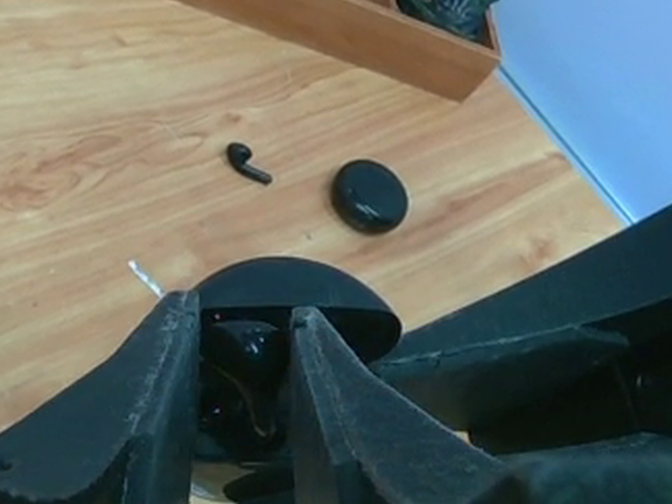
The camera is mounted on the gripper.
Along the viewing direction, how far away is the spot at pixel (513, 266)?
about 21.6 in
If you measured from the camera, how much farther would the spot at pixel (422, 405) be than the spot at pixel (175, 386)?
about 3.2 in
In this picture, how far from the camera is the spot at pixel (231, 158)?
about 18.5 in
In terms of depth, which comes first from the camera: the spot at pixel (590, 287) or the spot at pixel (158, 208)?
the spot at pixel (590, 287)
